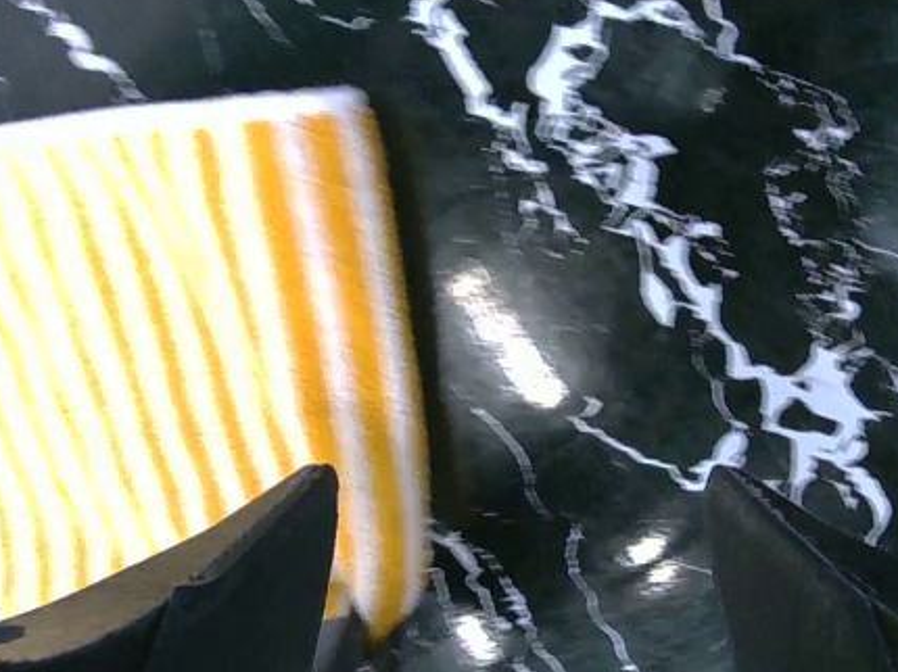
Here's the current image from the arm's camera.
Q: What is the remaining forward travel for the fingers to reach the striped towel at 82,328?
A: 103 mm
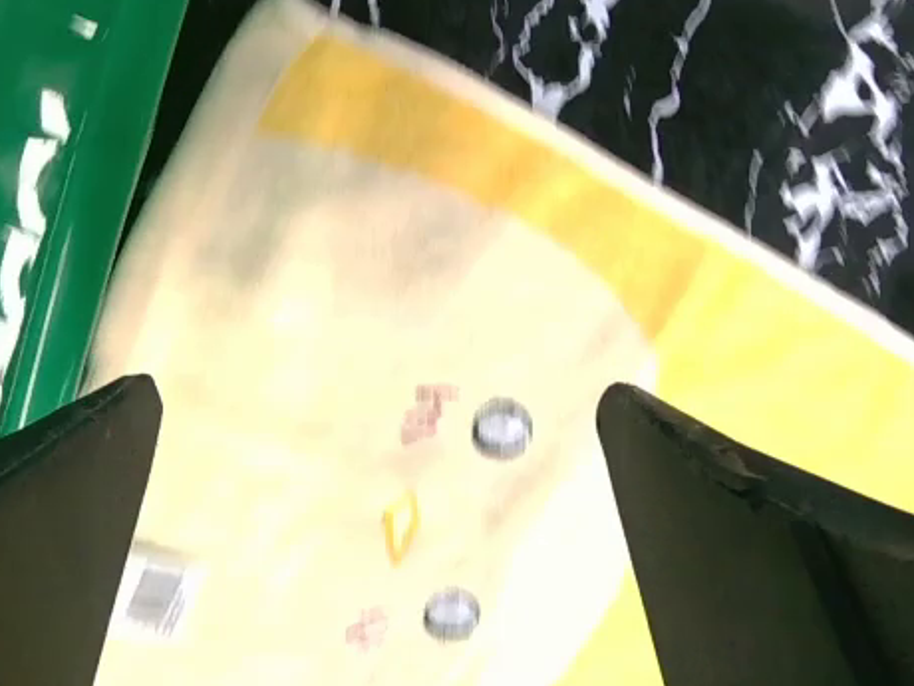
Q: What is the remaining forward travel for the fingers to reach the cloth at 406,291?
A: 70 mm
